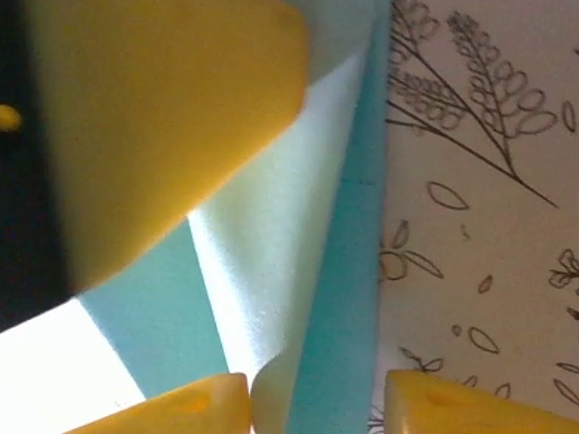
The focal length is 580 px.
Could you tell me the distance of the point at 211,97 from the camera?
6.6cm

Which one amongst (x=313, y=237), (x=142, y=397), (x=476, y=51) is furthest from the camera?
(x=142, y=397)

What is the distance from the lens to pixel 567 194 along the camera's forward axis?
0.075 meters

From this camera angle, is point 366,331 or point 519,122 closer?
point 519,122

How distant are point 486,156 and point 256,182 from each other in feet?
0.124

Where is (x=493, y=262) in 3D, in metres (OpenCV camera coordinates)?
(0.030, 0.007, 0.084)

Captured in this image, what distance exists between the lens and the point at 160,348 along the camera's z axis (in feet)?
0.431

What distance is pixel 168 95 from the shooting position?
0.060 m

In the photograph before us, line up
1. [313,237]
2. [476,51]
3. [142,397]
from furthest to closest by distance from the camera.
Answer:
[142,397] → [313,237] → [476,51]

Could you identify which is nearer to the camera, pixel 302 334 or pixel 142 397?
pixel 302 334

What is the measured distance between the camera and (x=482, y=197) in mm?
81

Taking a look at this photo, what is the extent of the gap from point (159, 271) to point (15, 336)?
0.072 metres

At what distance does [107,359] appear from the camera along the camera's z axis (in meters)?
0.146

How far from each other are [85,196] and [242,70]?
0.024 m

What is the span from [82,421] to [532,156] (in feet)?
0.464

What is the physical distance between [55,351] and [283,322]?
0.268ft

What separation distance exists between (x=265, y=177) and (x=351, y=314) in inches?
1.08

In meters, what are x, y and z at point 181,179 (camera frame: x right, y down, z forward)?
(-0.012, -0.004, 0.065)

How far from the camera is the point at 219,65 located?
0.066m

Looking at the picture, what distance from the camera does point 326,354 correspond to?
105 mm

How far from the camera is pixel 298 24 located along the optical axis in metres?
0.076

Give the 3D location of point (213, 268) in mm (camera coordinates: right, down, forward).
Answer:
(-14, 10, 112)

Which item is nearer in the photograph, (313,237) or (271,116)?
(271,116)
